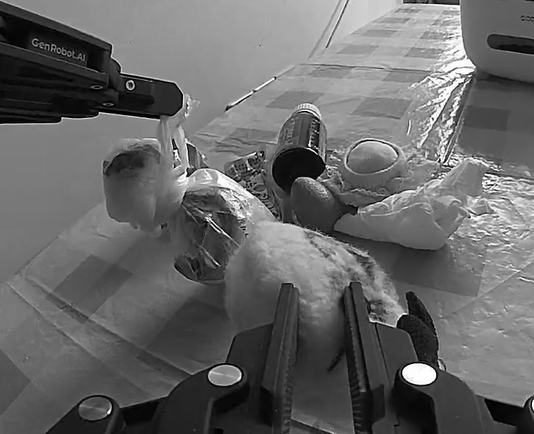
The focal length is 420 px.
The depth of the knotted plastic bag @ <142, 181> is 20.5 cm.
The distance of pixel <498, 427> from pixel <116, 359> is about 22.6 cm.
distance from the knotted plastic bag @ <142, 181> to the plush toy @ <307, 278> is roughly 11.3 cm
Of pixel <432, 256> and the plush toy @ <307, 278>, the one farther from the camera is pixel <432, 256>.
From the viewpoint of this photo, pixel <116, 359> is 23.7 cm away.
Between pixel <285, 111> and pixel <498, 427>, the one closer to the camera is pixel <498, 427>.
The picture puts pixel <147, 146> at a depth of 21.2 cm.
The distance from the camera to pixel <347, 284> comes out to 12.4 cm.
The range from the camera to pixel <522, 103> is 40.1 cm.
